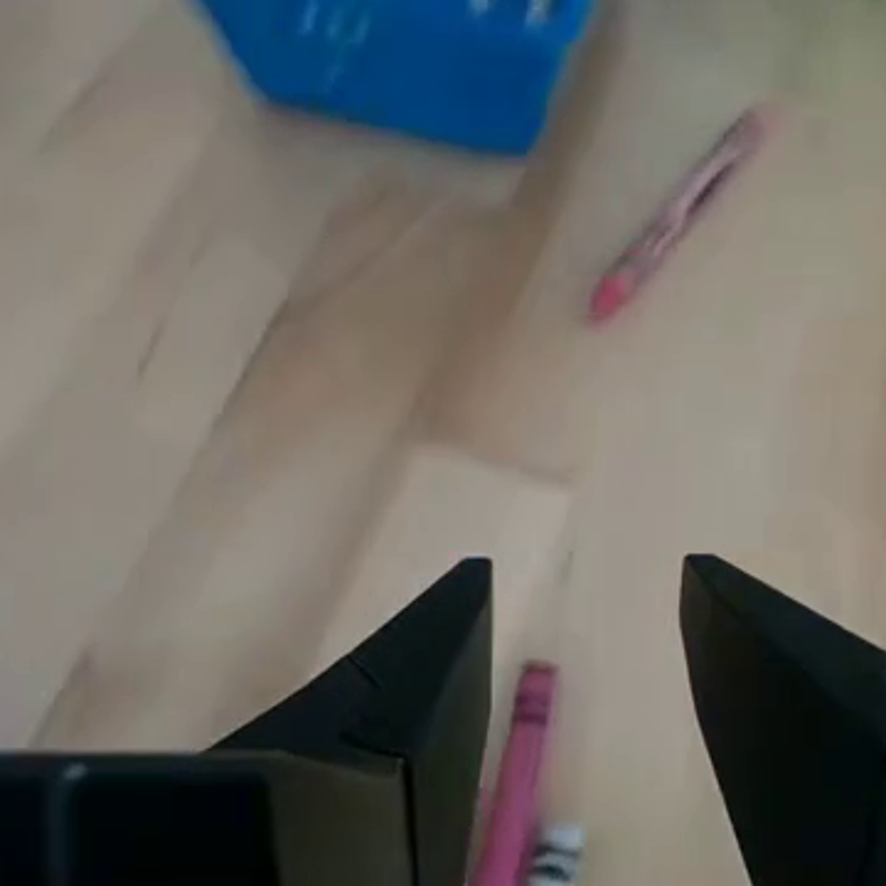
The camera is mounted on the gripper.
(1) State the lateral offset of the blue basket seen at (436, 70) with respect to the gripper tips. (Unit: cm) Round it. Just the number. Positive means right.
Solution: -3
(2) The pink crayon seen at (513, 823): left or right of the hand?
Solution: left
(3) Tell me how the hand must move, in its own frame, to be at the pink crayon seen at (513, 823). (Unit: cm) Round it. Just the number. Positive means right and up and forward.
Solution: [-1, -8, 3]
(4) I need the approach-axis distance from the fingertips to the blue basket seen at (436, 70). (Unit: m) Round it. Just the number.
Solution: 0.14
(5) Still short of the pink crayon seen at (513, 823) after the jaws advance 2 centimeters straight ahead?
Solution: Yes.
